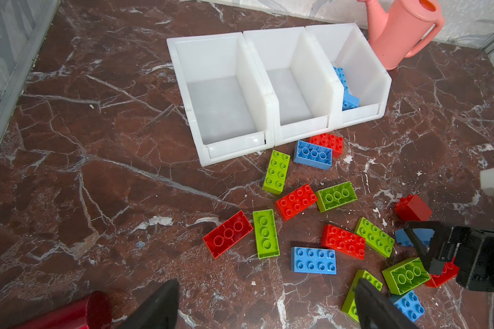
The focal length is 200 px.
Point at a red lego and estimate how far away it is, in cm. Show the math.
Position in the image: (220, 239)
Edge pixels: (221, 225), (234, 243)
Size in pixels = sqrt((234 - 221)^2 + (243 - 225)^2) = 22 px
Physical size: about 3.1 cm
Distance from the camera = focal length * physical size / size in pixels = 200 * 3.1 / 22 = 28.2 cm
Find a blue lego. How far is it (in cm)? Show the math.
Position in the image: (310, 260)
Edge pixels: (291, 259), (335, 262)
Size in pixels = sqrt((335 - 291)^2 + (262 - 259)^2) = 44 px
Physical size: about 6.8 cm
Distance from the camera = focal length * physical size / size in pixels = 200 * 6.8 / 44 = 30.9 cm
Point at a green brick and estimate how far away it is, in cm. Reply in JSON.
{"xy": [264, 224], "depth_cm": 30.4}
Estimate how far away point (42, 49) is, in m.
0.34
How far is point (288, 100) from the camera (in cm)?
40.4
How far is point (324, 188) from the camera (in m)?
0.36
